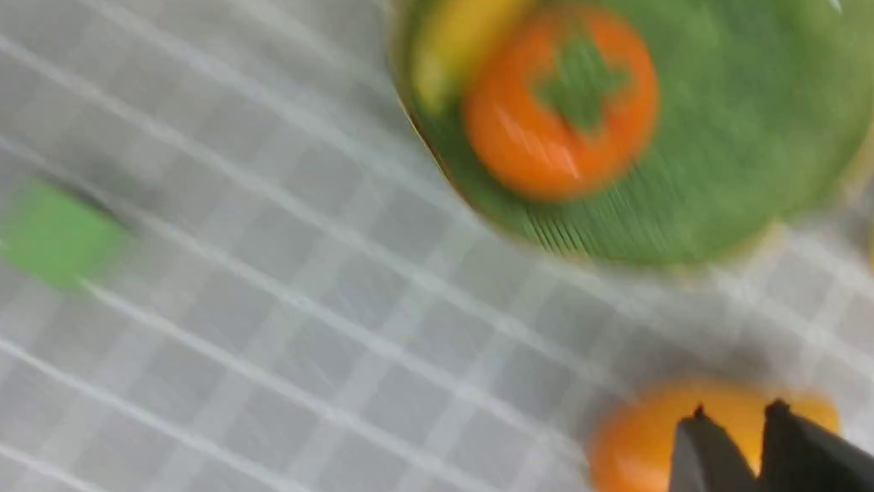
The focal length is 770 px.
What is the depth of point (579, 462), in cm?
36.3
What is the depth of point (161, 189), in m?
0.331
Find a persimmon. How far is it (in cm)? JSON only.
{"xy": [561, 98], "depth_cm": 30.1}
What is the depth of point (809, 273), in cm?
38.8
